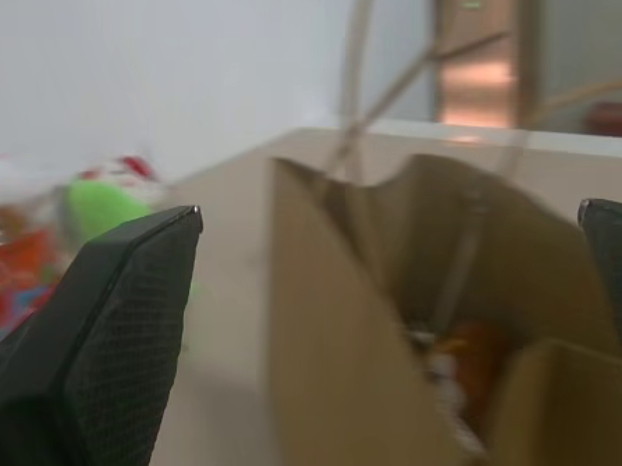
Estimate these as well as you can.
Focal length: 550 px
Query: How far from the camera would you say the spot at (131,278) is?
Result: Close to 2.9 in.
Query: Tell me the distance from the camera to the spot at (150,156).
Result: The depth is 25.9 in.
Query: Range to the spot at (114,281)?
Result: Somewhere near 2.7 in.
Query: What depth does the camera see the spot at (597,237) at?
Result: 3.8 in, roughly.
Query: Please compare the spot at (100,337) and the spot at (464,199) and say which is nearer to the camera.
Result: Should be the spot at (100,337).
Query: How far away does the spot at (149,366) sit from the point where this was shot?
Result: That's 3.0 in.
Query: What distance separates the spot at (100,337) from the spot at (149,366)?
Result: approx 0.5 in
